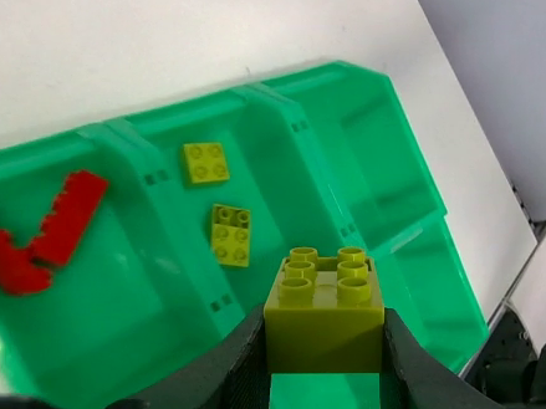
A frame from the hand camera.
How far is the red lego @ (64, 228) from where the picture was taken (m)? About 0.306 m
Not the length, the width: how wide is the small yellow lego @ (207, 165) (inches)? About 1.2 in
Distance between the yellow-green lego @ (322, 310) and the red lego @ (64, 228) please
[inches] About 9.8 in
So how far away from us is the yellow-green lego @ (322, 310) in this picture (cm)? About 12.9 cm
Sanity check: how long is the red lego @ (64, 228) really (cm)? About 6.5 cm
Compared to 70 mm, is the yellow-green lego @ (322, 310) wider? No
